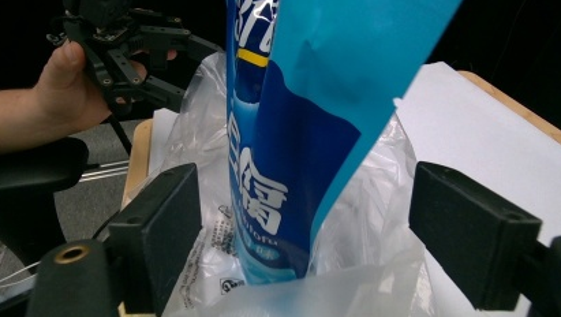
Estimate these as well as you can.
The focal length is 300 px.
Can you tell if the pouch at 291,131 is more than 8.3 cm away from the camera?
Yes.

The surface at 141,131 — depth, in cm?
The surface at 141,131 sits about 43.3 cm away.

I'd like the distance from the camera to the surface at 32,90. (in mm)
Depth: 296 mm.

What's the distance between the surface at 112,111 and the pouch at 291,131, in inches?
Roughly 12.4 in in a straight line.

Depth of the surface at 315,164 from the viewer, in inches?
It's 4.0 in away.

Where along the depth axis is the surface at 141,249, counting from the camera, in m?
The surface at 141,249 sits about 0.063 m away.

